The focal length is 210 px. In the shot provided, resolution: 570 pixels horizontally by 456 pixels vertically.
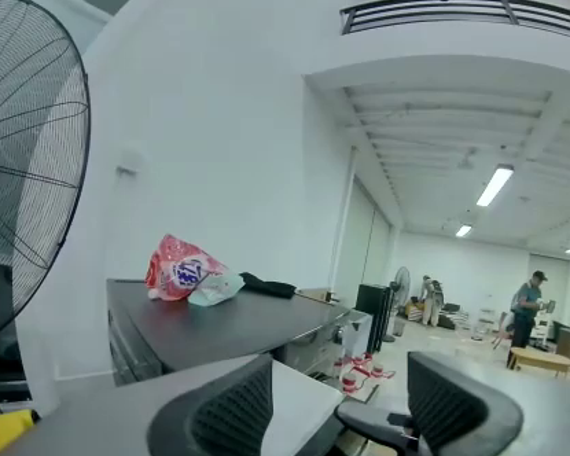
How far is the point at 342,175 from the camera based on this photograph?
2344 millimetres

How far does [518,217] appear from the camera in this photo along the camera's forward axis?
2330 mm

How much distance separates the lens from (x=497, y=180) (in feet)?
5.16

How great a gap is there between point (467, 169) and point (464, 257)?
3096 mm

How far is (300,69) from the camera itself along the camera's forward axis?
1502 mm

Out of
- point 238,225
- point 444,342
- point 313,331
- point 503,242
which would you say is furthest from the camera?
point 503,242

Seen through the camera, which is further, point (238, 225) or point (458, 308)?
point (458, 308)

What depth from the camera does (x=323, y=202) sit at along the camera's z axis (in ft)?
6.68

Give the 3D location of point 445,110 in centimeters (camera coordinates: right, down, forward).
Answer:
(143.8, -119.1, 147.0)

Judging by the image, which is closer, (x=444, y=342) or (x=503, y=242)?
(x=444, y=342)

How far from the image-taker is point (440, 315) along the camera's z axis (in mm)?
3389

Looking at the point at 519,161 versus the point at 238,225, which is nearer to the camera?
the point at 238,225

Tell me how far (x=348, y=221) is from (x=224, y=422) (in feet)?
9.57

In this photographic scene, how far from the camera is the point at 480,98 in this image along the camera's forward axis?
114.5 centimetres

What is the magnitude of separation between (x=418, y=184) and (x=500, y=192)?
4.489ft

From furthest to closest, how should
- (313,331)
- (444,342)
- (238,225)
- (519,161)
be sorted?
(444,342) → (519,161) → (238,225) → (313,331)

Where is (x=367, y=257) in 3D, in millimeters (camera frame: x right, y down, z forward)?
(1569, 563, 3731)

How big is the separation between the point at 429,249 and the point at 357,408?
499.3 cm

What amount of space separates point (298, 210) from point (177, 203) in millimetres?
970

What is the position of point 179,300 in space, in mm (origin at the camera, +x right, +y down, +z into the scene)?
(-279, 177, 516)

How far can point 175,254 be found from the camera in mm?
596

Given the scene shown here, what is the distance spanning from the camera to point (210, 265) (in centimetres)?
58.7

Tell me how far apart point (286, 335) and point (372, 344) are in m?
2.44
